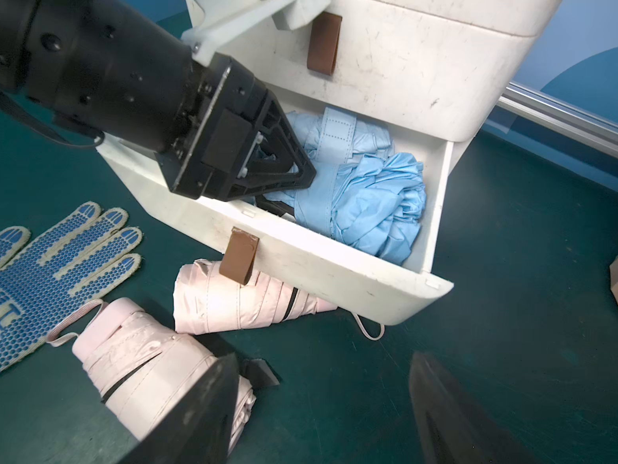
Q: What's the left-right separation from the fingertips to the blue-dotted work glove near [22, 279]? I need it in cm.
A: 32 cm left
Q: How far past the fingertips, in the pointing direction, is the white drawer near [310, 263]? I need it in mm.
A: 95 mm
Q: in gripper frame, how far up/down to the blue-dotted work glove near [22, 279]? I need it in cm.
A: 8 cm down
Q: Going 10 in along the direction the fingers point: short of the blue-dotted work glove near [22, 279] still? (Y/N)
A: N
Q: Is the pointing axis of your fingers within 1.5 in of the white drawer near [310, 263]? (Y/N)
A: Y
